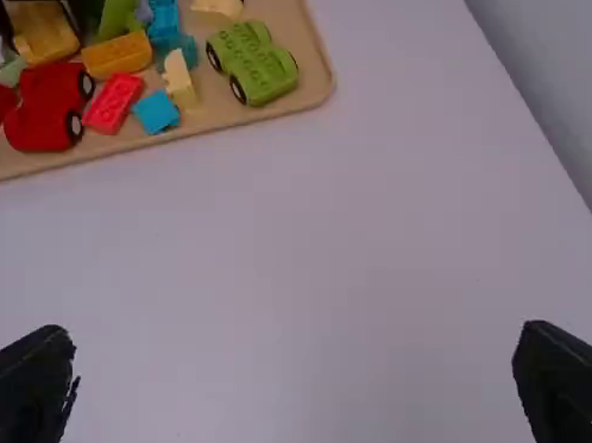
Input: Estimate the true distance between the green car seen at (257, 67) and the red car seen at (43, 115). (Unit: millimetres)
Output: 197 millimetres.
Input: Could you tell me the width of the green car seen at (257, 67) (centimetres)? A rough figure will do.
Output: 6 centimetres.
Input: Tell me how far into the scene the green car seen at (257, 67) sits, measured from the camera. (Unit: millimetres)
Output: 434 millimetres.
